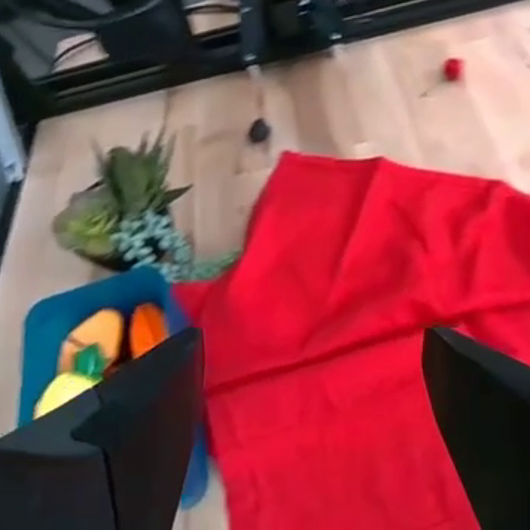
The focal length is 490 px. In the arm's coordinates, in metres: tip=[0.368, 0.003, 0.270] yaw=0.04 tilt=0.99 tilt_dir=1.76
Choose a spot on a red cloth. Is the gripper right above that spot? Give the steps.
Red cloth: at (395, 249)
Spot straight below the gripper: (380, 514)
Error right in the image ≈ 0.038 m
Error up in the image ≈ 0.210 m
Image right, in the arm's axes = (cos(yaw), sin(yaw)) = (cos(0.04), sin(0.04)) = (0.999, 0.040)
Image up, in the arm's axes = (-sin(yaw), cos(yaw)) = (-0.040, 0.999)
Move = error right × image right + error up × image up = 0.038 × (0.999, 0.040) + 0.210 × (-0.040, 0.999) = (0.030, 0.211) m
Target = tip + move = (0.368, 0.003) + (0.030, 0.211) = (0.398, 0.214) m
Length of the move = √(0.030² + 0.211²) = 0.213 m
Lined up (within 0.02 m)? 0.213 ≥ 0.02, so no
